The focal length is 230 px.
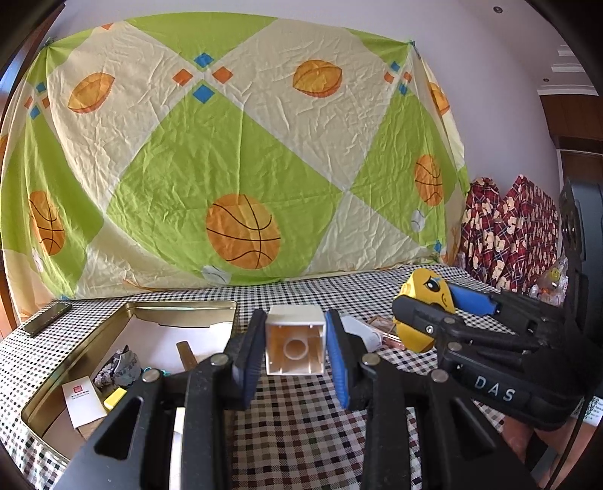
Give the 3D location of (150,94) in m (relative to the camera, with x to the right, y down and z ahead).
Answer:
(-0.307, -0.349, 0.326)

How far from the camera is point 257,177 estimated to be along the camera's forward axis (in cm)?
44.5

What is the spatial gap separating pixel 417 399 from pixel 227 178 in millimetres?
456

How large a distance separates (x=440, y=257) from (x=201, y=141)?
74.0 cm

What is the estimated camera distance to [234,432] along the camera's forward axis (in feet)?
0.51

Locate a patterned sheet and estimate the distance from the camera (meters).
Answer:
(241,151), 0.423 meters

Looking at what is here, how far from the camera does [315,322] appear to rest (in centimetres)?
11.1

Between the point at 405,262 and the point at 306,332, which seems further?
the point at 405,262

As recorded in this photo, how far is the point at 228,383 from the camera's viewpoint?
0.07 meters

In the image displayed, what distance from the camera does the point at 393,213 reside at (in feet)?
1.86

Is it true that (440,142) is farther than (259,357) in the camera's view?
Yes

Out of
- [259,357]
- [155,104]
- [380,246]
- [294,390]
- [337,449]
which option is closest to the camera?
[259,357]

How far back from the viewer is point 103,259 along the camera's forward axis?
38.6 centimetres

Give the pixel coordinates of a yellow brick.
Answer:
(114,398)

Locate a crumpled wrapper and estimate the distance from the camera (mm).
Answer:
(118, 369), 164 mm

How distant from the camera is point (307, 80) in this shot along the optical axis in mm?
427

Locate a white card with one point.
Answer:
[80, 400]

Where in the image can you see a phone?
(46, 319)

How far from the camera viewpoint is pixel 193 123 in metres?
0.38

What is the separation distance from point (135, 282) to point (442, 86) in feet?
3.69

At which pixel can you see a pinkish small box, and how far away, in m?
(384, 330), 0.294 m

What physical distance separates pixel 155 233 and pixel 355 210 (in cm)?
45.2

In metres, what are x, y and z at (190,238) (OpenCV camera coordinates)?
(-0.211, -0.039, 0.430)
